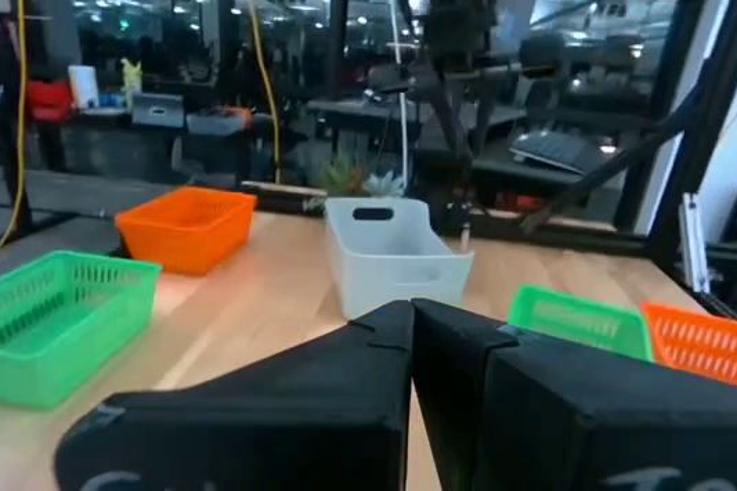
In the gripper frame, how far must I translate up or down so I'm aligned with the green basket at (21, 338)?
down by 6.1 in
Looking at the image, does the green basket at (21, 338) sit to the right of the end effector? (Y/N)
N
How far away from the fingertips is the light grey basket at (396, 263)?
13.1 in
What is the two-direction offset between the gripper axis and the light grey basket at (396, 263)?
right by 0.7 in; down by 4.4 in
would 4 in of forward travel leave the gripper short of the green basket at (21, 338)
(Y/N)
Y
